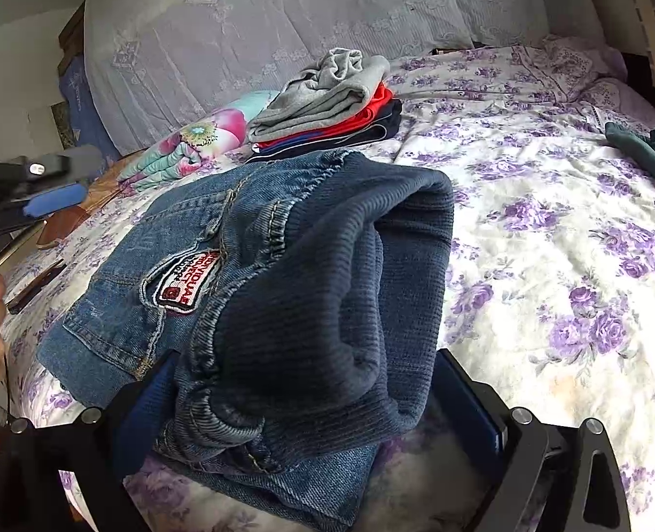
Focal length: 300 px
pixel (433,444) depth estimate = 0.09m
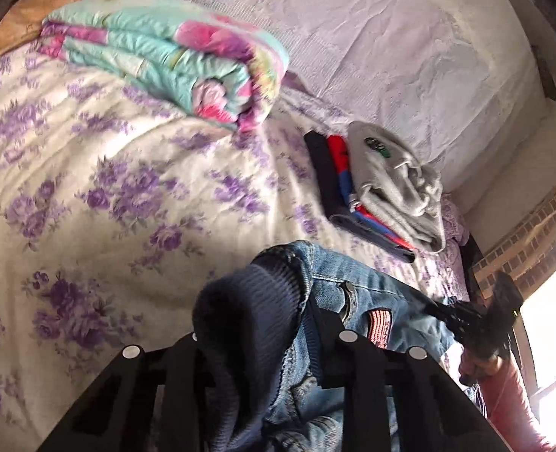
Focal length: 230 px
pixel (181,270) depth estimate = 0.13m
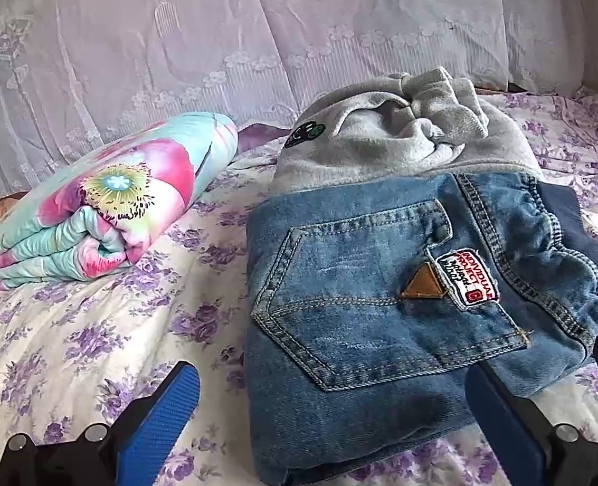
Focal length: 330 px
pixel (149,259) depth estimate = 0.32m
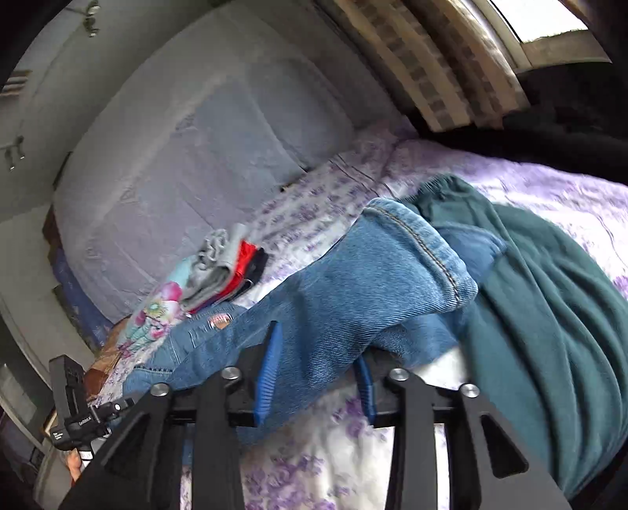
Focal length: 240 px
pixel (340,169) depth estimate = 0.78m
